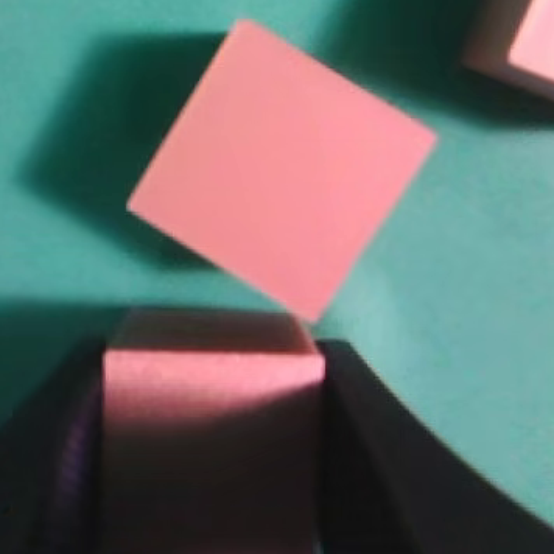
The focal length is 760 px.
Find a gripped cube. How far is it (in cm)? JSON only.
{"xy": [209, 433], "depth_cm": 10.2}
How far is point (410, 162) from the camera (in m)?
0.100
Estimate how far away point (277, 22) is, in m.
0.128
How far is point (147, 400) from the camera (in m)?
0.102
